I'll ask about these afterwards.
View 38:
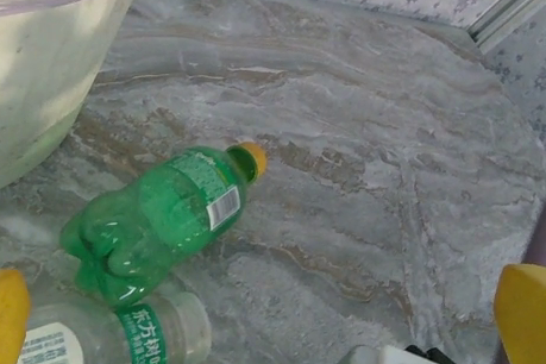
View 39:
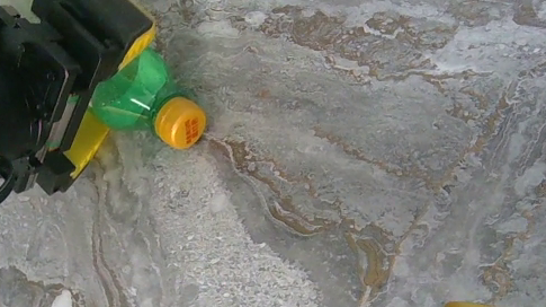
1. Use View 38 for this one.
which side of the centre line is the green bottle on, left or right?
left
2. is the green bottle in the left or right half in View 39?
left
